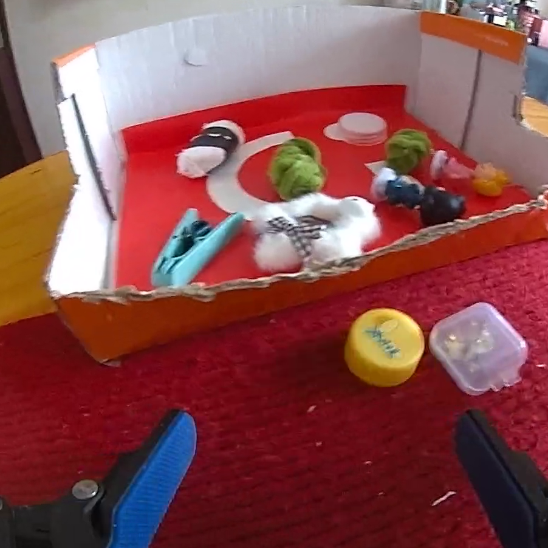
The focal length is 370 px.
Prompt: After a horizontal flip of the picture, would the yellow bottle cap seen at <386, 345> sit further to the right or left than the teal clip?
A) right
B) left
Response: B

Prompt: Printing this photo line by line beginning at the top, would the teal clip start printing earlier than the yellow bottle cap seen at <386, 345>?
A) yes
B) no
Response: A

Prompt: For the teal clip to have a larger x coordinate than the yellow bottle cap seen at <386, 345>, which way must the x-axis increase across the image: left or right?
A) left
B) right
Response: A

Prompt: After applying np.flipud to the image, which would appear lower, the white fluffy toy or the yellow bottle cap seen at <386, 345>?
A) the white fluffy toy
B) the yellow bottle cap
Response: A

